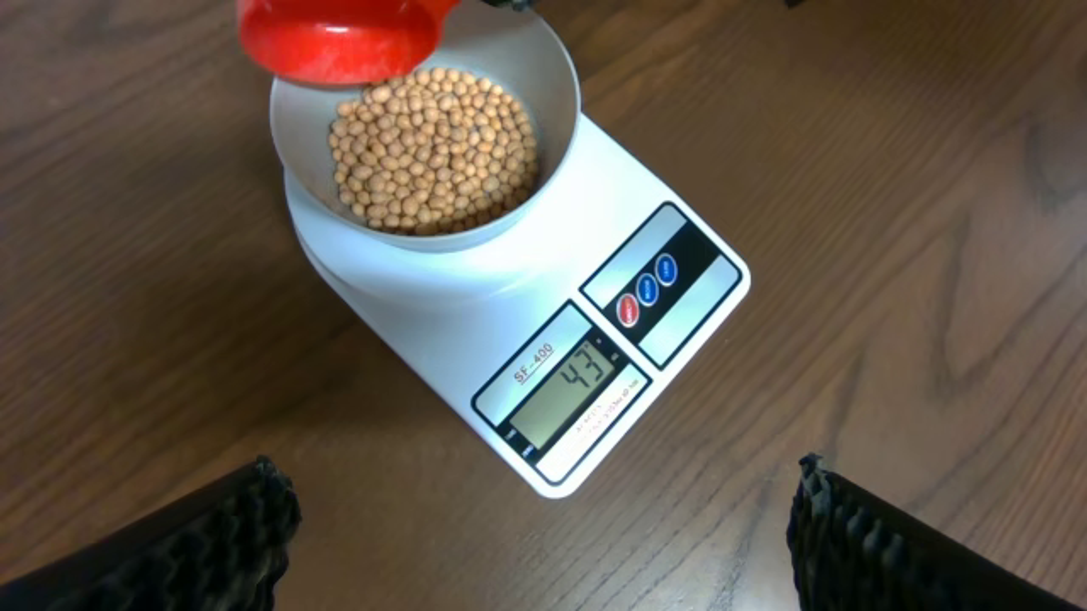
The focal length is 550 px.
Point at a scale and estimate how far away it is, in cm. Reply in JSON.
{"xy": [549, 321], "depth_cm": 25.8}
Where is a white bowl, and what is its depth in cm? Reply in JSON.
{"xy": [500, 43], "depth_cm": 24.7}
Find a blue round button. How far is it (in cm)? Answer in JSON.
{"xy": [666, 263], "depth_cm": 27.3}
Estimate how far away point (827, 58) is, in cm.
34.0
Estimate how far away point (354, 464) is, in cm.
25.4
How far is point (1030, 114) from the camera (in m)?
0.341
